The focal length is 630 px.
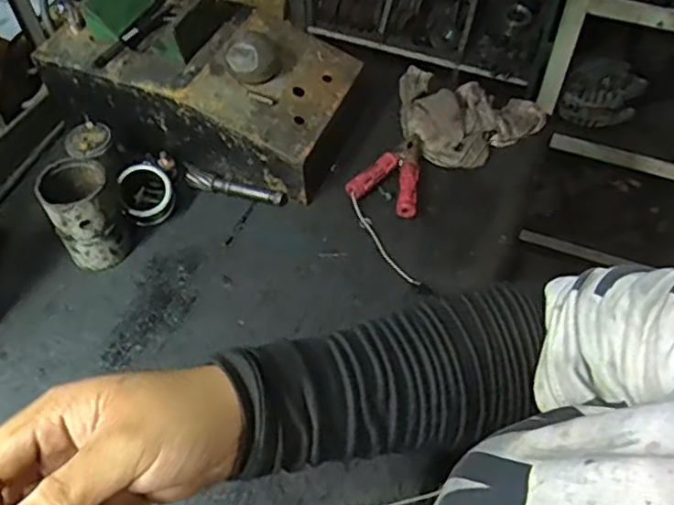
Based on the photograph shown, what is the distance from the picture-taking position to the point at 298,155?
679 millimetres

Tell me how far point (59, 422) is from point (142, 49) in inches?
22.40

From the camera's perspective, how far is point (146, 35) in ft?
2.41

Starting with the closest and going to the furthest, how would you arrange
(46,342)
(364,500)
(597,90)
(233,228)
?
(364,500)
(46,342)
(233,228)
(597,90)

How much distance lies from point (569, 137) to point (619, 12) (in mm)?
300

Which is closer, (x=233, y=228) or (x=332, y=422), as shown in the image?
(x=332, y=422)

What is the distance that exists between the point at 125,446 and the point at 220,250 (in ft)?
1.52

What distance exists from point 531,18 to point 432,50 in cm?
24.5

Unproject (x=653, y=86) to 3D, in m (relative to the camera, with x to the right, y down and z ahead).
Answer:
(0.607, -0.319, 1.210)

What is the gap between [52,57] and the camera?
0.72 meters

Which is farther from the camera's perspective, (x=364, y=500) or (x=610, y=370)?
(x=364, y=500)

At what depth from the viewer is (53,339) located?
638mm

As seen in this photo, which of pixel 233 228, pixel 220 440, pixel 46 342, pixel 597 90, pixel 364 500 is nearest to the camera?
pixel 220 440

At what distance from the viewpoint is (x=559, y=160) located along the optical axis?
4.426ft

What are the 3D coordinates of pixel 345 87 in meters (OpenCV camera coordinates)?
(0.010, -0.192, 0.728)

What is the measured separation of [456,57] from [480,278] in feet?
3.24

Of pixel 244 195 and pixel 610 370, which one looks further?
pixel 244 195

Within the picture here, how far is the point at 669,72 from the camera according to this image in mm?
1192

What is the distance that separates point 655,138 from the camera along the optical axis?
1.22 m

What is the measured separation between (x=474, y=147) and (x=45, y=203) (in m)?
0.48

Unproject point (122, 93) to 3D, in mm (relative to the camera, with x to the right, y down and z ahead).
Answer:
(-244, -180, 710)

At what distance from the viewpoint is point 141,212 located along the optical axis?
0.70m

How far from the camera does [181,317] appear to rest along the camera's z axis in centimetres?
65.1
